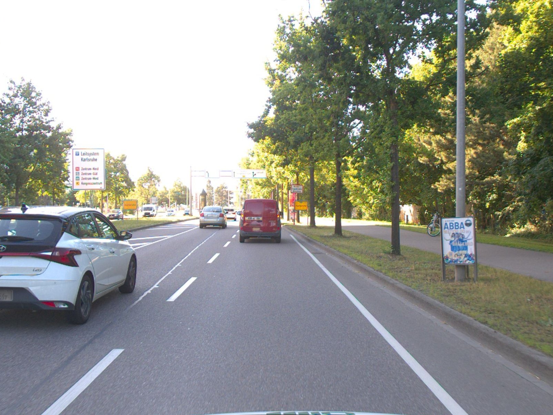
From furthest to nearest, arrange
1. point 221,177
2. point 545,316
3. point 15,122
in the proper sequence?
point 221,177, point 15,122, point 545,316

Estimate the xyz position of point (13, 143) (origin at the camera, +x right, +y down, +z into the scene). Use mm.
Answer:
(-21384, -4942, 45647)

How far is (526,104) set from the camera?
17.4 metres

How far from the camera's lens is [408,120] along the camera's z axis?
18.9 m

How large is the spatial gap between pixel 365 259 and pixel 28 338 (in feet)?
30.5

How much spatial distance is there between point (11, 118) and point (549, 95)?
157ft

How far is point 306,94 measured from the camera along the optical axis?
78.6 ft

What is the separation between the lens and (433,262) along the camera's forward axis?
44.5 ft

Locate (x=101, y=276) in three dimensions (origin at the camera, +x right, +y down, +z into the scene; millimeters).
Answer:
(-2421, 905, 7736)

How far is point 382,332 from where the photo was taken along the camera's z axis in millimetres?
6881

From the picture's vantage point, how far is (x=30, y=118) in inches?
2081

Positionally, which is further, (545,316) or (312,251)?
(312,251)

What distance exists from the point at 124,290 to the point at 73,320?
8.98 ft

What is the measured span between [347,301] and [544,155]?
36.5ft

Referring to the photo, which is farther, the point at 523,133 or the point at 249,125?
the point at 249,125

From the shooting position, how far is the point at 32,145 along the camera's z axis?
53.7 metres

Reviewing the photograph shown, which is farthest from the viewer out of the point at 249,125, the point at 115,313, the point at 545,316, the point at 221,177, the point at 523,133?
the point at 221,177

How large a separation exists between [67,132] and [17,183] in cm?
735

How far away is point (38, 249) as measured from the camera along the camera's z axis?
6082 millimetres

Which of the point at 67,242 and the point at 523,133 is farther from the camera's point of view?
the point at 523,133

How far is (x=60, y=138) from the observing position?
54348 mm

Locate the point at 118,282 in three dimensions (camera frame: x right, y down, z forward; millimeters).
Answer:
(-2466, 1112, 8738)

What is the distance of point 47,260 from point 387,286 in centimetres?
672
